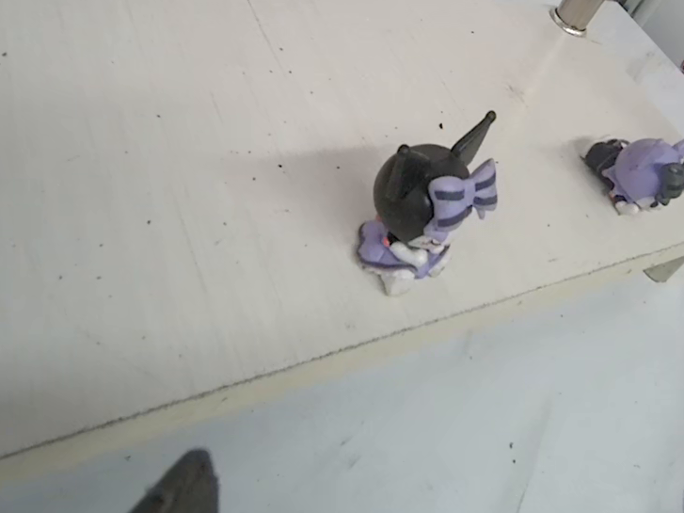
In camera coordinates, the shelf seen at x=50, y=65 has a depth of 23.7 cm.
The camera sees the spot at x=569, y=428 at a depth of 30.9 cm.
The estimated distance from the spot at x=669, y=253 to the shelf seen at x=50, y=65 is 29.3 cm.
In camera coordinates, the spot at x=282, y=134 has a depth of 25.7 cm.
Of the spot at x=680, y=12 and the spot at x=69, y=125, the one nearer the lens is the spot at x=69, y=125.
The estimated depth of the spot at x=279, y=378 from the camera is 20.5 cm.
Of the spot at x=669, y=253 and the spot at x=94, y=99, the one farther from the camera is the spot at x=669, y=253.
